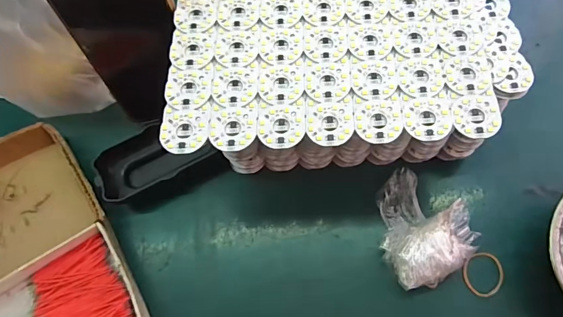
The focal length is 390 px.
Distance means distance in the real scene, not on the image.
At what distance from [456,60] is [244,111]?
5.75 inches

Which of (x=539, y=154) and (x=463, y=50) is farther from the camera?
(x=539, y=154)

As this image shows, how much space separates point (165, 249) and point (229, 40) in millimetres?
185

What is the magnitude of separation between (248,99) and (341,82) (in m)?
0.062

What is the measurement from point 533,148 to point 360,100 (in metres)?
0.403

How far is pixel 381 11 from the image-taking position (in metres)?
0.274

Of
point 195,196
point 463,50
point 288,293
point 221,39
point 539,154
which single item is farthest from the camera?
point 539,154

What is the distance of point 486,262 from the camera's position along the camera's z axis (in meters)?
0.305

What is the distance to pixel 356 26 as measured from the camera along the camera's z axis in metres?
0.272

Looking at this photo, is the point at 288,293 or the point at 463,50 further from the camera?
the point at 288,293

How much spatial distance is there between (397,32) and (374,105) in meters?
0.061

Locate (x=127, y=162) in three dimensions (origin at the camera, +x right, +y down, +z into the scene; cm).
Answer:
(-13.9, 0.4, 37.9)

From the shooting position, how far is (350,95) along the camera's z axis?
0.253m

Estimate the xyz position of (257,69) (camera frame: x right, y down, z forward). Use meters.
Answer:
(-0.015, -0.060, 0.270)

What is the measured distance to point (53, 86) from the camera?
0.360 m

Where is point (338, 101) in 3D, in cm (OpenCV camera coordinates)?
(3.8, -3.7, 25.3)

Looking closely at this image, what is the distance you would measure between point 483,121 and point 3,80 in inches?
14.16

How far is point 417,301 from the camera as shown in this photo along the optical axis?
0.303 m

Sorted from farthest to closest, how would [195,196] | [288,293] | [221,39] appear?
1. [195,196]
2. [288,293]
3. [221,39]

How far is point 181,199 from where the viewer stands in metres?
0.374

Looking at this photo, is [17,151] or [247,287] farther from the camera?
[17,151]

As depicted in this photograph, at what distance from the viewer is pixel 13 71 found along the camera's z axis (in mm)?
332

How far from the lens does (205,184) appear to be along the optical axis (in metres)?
0.379
